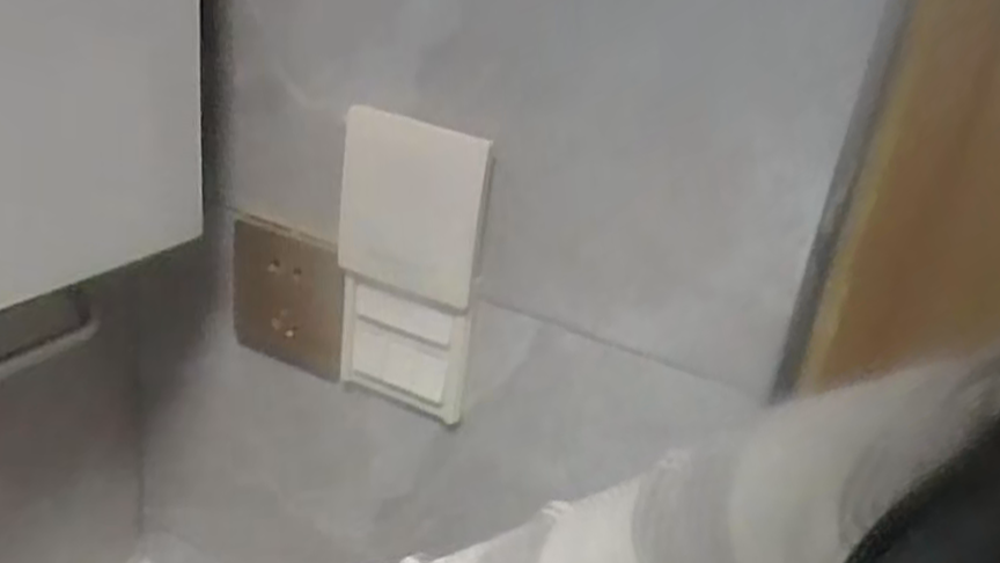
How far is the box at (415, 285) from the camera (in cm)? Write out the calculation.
Endpoints: (421, 121), (387, 396)
Physical size ~ 15.4 cm
Size in the image = sqrt((421 - 387)**2 + (396 - 121)**2) = 277 px
Focal length ~ 920 px
Depth = focal length * physical size / size in the image = 920 * 15.4 / 277 = 51.1 cm
